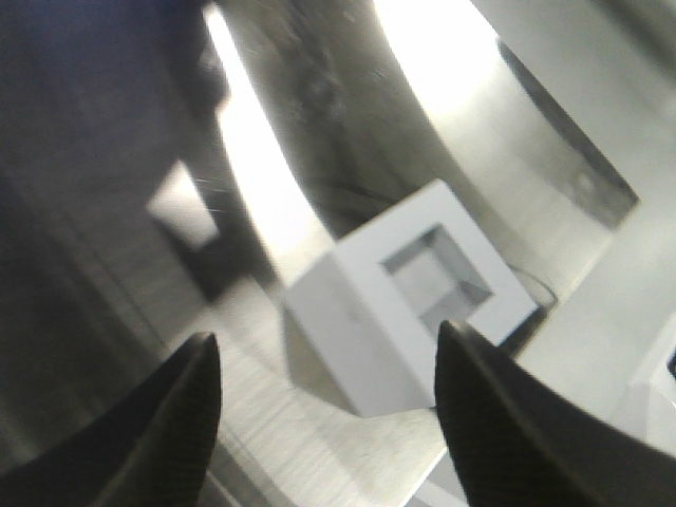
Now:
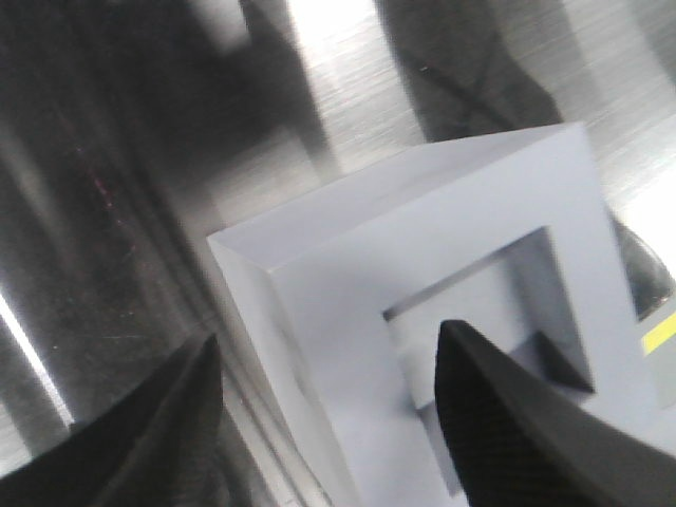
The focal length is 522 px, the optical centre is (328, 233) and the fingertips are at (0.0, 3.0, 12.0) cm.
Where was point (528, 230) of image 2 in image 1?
[433, 225]
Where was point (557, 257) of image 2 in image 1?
[453, 237]
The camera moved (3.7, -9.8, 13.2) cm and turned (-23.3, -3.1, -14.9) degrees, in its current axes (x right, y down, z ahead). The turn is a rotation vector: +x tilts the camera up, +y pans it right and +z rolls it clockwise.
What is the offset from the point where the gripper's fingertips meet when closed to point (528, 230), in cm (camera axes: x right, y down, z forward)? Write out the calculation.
In image 1: (433, 225)
Lens distortion: small
With the camera's turn undone = (433, 225) rotated by (23.3, 3.1, 14.9) degrees = (501, 35)
Disparity in y = 35 - 230 = -195 px
Pixels from centre = 35 - 233 = -198 px
Depth = (focal length · move down - pixels from centre · move ahead) / disparity = (522 · (-9.8) - (-198) · 13.2) / (-195) = (-5115.6 - (-2613.6)) / (-195) = -2502 / (-195) = 12.8 cm
Right of the camera = (x - centre x) · depth / focal length = (528 - 328) · 12.8 / 522 = 4.9 cm
Down from the camera = (y - centre y) · depth / focal length = (230 - 233) · 12.8 / 522 = -0.1 cm
Offset = (right, down, depth) - fingertips = (4.9, -0.1, 12.8) - (0.0, 3.0, 12.0) = (4.9, -3.1, 0.8) cm
Would the fingertips close on that exact spot? no
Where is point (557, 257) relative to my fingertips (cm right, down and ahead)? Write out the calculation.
In image 1: (453, 237)
Lens distortion: small
With the camera's turn undone = (453, 237) rotated by (23.3, 3.1, 14.9) degrees = (517, 55)
Disparity in y = 55 - 257 = -202 px
Pixels from centre = 55 - 233 = -178 px
Depth = (focal length · move down - pixels from centre · move ahead) / disparity = (522 · (-9.8) - (-178) · 13.2) / (-202) = (-5115.6 - (-2349.6)) / (-202) = -2766 / (-202) = 13.7 cm
Right of the camera = (x - centre x) · depth / focal length = (557 - 328) · 13.7 / 522 = 6.0 cm
Down from the camera = (y - centre y) · depth / focal length = (257 - 233) · 13.7 / 522 = 0.6 cm
Offset = (right, down, depth) - fingertips = (6.0, 0.6, 13.7) - (0.0, 3.0, 12.0) = (6.0, -2.4, 1.7) cm
Would the fingertips close on that exact spot? no
